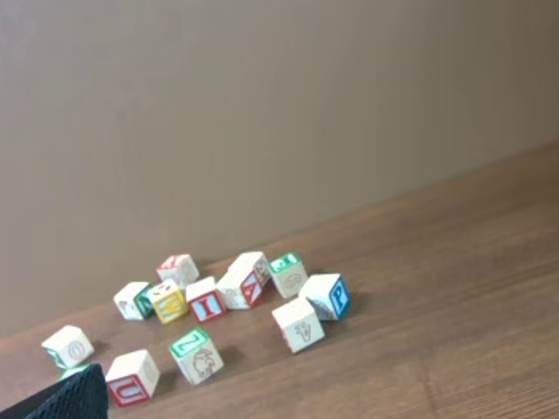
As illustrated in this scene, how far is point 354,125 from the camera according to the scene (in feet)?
1.98

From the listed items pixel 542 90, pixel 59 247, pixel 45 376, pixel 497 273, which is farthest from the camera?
pixel 59 247

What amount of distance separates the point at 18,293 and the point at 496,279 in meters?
0.55

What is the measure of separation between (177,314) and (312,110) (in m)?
0.27

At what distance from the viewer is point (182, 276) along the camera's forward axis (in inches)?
24.12

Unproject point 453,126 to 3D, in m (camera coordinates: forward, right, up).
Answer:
(0.608, 0.212, 0.101)

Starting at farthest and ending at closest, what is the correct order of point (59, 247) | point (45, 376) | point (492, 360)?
point (59, 247) → point (45, 376) → point (492, 360)

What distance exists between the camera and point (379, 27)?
566mm

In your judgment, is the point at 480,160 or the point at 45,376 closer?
the point at 45,376

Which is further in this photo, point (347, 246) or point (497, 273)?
point (347, 246)

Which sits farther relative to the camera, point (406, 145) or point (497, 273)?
point (406, 145)

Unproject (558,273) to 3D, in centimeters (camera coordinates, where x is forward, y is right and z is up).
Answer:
(39.4, 22.8, -5.2)

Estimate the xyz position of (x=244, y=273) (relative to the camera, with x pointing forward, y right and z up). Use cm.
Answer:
(53.3, -3.3, -6.4)

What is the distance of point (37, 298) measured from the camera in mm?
670

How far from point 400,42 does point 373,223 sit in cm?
21.0

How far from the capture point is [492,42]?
1.881 ft

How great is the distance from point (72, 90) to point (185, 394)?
0.34m

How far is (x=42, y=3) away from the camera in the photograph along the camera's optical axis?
1.815 feet

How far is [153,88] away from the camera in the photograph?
0.59 metres

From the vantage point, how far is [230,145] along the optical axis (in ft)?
2.00

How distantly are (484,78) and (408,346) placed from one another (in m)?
0.36

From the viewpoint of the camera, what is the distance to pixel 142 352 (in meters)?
0.47

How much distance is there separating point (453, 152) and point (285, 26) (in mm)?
250
